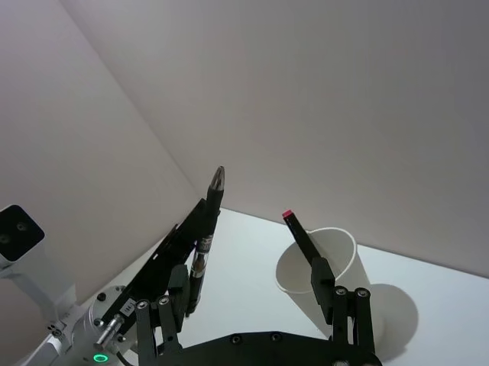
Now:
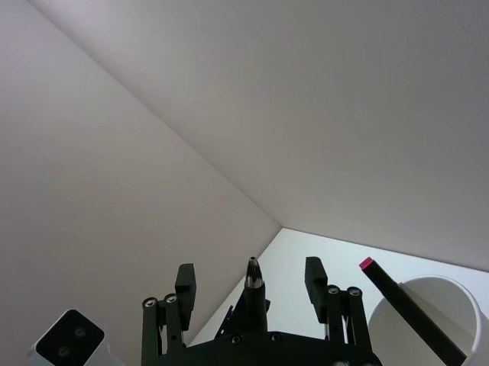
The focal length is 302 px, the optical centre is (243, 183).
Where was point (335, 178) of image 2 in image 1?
[271, 154]
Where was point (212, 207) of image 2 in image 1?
[142, 168]
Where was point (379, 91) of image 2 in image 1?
[329, 82]
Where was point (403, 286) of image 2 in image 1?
[309, 235]
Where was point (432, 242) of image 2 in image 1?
[332, 220]
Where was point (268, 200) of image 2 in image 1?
[200, 172]
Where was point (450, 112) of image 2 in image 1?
[371, 108]
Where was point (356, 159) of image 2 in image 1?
[294, 139]
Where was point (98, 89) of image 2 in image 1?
[43, 12]
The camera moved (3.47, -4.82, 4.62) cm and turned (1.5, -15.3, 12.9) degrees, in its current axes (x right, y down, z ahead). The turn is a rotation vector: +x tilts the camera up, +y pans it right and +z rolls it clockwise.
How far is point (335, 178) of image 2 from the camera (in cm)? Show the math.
In image 1: (271, 154)
Lens distortion: small
Without the rotation = (271, 154) rotated by (-1.5, 15.3, -12.9) degrees = (349, 145)
Disparity in y = 145 − 178 = -33 px
Pixels from centre = 145 − 183 = -38 px
Depth = (focal length × move down − pixels from centre × move ahead) / disparity = (302 × (-4.82) − (-38) × 4.62) / (-33) = (-1455.64 − (-175.56)) / (-33) = -1280.08 / (-33) = 38.8 cm
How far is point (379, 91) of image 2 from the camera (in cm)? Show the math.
In image 1: (329, 82)
Lens distortion: small
Without the rotation = (329, 82) rotated by (-1.5, 15.3, -12.9) degrees = (396, 52)
Disparity in y = 52 − 91 = -39 px
Pixels from centre = 52 − 183 = -131 px
Depth = (focal length × move down − pixels from centre × move ahead) / disparity = (302 × (-4.82) − (-131) × 4.62) / (-39) = (-1455.64 − (-605.22)) / (-39) = -850.42 / (-39) = 21.8 cm
